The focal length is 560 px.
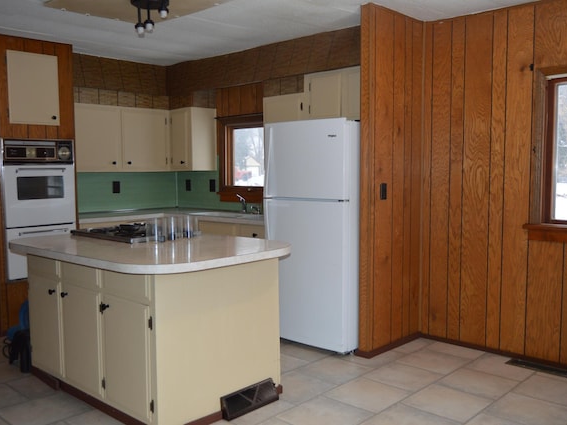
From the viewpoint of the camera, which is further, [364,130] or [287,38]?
[287,38]

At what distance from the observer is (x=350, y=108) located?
4.33m

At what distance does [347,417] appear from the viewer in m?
2.98

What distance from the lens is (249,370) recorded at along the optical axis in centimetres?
306

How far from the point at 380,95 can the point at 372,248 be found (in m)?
1.06

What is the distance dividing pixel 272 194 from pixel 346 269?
820 millimetres

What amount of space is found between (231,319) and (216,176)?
3.21m

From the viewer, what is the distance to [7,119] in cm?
441

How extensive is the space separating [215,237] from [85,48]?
260 centimetres

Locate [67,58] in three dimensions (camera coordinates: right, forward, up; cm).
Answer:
(-184, 474, 131)

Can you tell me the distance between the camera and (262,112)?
213 inches

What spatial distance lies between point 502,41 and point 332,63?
4.07 feet

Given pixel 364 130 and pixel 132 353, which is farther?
pixel 364 130

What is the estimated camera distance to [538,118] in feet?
12.1

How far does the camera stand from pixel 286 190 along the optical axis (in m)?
4.13

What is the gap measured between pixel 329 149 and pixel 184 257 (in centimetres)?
158

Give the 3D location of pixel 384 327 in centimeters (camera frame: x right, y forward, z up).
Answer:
(73, 403, -83)

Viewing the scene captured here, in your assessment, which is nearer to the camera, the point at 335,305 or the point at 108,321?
the point at 108,321

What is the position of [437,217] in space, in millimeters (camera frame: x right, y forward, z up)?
(1169, 4252, -38)

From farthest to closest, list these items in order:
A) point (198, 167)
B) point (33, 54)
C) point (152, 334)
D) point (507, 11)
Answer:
point (198, 167) → point (33, 54) → point (507, 11) → point (152, 334)

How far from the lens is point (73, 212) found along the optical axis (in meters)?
4.78

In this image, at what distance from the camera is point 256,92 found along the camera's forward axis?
213 inches

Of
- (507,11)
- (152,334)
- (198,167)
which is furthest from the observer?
(198,167)
